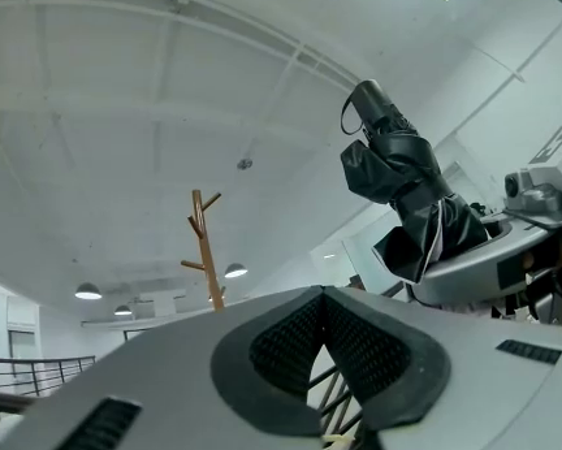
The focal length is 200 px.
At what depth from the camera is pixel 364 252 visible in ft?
16.570

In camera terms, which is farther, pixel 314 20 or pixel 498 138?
pixel 498 138

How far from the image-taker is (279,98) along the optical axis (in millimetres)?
2377

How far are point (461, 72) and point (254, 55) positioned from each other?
2.819 meters

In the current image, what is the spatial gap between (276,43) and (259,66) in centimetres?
39.3

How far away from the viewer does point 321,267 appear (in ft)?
15.748

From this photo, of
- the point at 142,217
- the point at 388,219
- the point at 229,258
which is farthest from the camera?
the point at 229,258

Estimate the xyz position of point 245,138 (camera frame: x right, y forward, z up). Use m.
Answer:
(-0.593, 2.894, 1.323)

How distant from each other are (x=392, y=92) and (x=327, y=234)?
9.627 ft

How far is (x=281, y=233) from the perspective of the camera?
5.048m

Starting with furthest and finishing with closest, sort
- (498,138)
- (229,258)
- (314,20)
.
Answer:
(229,258), (498,138), (314,20)

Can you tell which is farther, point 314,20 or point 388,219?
point 388,219

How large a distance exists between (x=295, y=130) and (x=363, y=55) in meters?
1.558

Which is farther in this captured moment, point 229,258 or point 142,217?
point 229,258

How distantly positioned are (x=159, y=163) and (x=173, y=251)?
10.149 ft

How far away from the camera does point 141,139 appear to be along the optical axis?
2391 millimetres

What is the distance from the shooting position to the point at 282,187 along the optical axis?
14.352 feet

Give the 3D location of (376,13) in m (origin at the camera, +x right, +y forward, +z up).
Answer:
(0.984, 1.276, 2.403)

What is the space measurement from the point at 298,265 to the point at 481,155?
4922 millimetres

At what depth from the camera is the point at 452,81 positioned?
1592mm

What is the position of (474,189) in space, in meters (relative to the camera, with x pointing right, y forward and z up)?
(4.147, 2.962, 0.623)

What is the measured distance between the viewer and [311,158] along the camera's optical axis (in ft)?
12.258

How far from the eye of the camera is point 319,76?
2.016 meters
